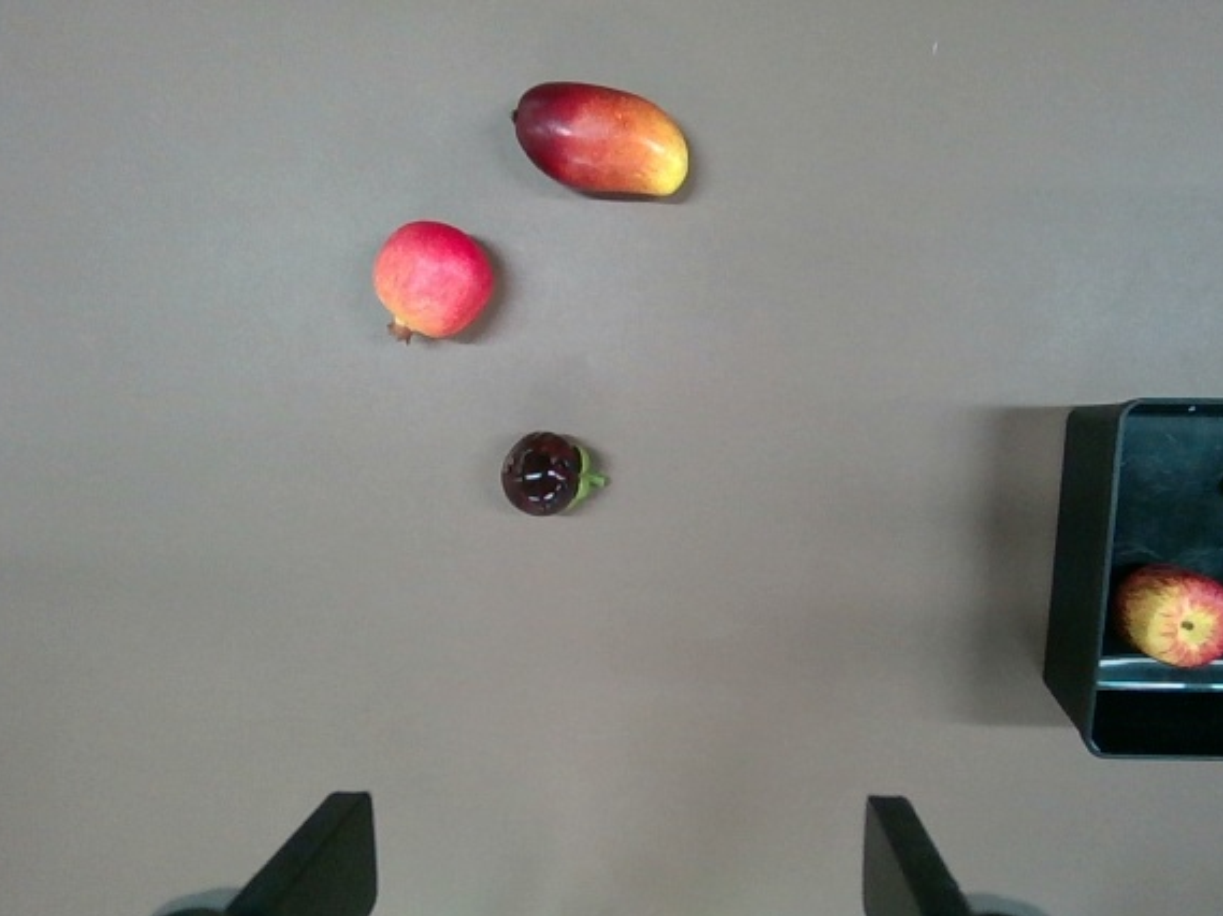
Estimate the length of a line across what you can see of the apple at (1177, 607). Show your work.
Real size ≈ 6.6 cm
Edge pixels: (1159, 658), (1192, 570)
Apparent size = √((1192 − 1159)² + (658 − 570)²) = 94 px
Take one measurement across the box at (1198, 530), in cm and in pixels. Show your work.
Real size ≈ 25.1 cm
Edge pixels: (1198, 401), (1198, 755)
Apparent size = 755 − 401 = 354 px
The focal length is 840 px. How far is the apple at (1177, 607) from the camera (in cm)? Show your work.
Depth = focal length × real size ÷ apparent size = 840 × 6.6 ÷ 94 = 59.0 cm
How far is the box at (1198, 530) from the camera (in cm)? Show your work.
Depth = focal length × real size ÷ apparent size = 840 × 25.1 ÷ 354 = 59.6 cm
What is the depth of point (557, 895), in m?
0.711
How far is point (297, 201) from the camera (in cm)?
62.0
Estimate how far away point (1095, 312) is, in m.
0.604
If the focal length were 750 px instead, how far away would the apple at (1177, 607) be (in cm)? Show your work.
Depth = focal length × real size ÷ apparent size = 750 × 6.6 ÷ 94 = 52.7 cm
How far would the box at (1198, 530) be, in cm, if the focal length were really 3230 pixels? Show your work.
Depth = focal length × real size ÷ apparent size = 3230 × 25.1 ÷ 354 = 229.0 cm
